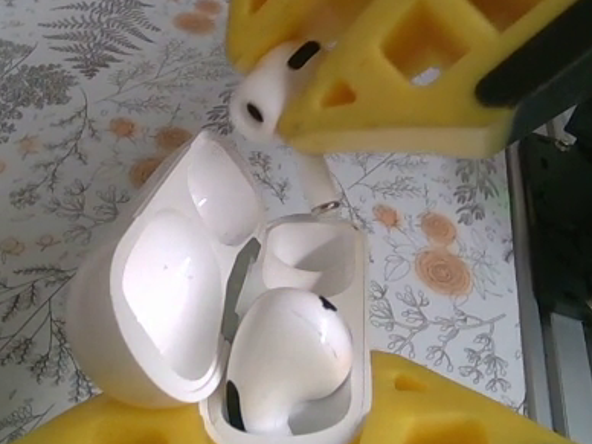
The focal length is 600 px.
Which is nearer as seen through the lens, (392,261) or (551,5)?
(551,5)

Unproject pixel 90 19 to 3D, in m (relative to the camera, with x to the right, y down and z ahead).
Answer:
(-0.187, -0.184, 0.519)

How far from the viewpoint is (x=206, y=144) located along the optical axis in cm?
9.8

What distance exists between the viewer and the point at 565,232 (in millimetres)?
448

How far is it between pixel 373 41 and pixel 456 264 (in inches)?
13.64

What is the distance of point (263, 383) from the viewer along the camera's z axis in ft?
0.24

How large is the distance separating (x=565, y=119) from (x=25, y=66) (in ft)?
1.59

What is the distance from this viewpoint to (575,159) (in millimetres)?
434

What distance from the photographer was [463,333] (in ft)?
1.23

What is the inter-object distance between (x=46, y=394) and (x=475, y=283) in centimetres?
27.1

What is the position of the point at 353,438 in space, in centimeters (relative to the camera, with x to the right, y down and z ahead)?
(0.7, 2.5, 7.3)

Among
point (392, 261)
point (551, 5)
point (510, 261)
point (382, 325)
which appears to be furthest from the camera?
point (510, 261)

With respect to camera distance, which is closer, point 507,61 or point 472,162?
point 507,61

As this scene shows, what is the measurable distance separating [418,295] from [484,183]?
0.14 meters

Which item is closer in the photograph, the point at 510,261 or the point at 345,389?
the point at 345,389

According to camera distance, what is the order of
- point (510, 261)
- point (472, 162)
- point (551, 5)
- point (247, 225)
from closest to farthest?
point (551, 5), point (247, 225), point (510, 261), point (472, 162)

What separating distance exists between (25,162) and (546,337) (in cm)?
35.7

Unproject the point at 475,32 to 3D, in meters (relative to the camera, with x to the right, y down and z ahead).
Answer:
(0.024, -0.025, 0.078)

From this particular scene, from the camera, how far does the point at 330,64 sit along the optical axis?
9.1cm

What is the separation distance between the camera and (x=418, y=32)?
0.09 metres

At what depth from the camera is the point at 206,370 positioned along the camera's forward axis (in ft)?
0.25

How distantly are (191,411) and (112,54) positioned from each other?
470mm

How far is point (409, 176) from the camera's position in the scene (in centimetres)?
46.8
